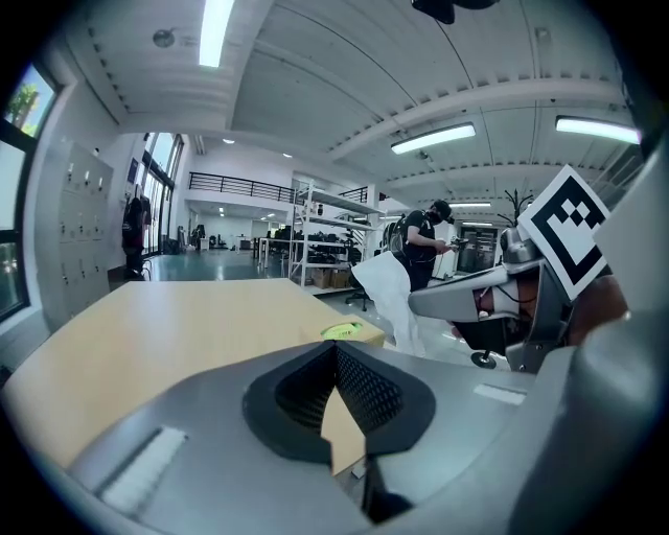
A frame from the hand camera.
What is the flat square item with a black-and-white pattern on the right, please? A fiducial marker
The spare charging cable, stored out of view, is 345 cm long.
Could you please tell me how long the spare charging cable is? The spare charging cable is 345 cm long.
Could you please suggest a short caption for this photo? Robot gripper in a bright workshop
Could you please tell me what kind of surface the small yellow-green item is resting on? A light wood-coloured tabletop
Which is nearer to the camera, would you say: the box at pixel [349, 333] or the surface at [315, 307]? the box at pixel [349, 333]
